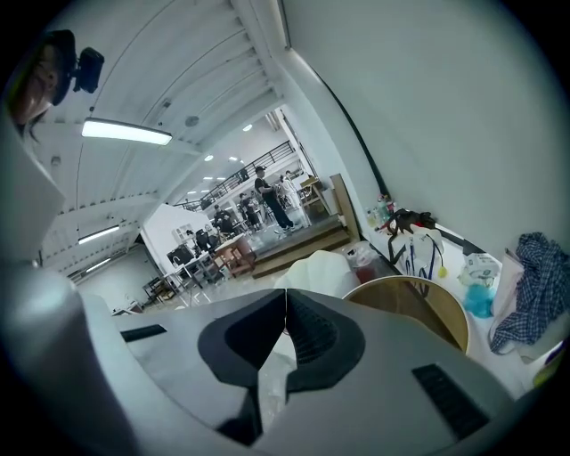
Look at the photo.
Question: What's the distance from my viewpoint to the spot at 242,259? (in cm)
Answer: Roughly 275.9 cm

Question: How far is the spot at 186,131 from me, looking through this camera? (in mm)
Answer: Roughly 1736 mm

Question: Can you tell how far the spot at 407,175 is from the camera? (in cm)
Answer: Roughly 71.7 cm

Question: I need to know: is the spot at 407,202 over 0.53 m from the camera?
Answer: Yes

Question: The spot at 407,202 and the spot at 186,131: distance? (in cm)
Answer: Roughly 315.4 cm

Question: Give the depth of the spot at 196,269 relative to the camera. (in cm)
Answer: Roughly 346.1 cm

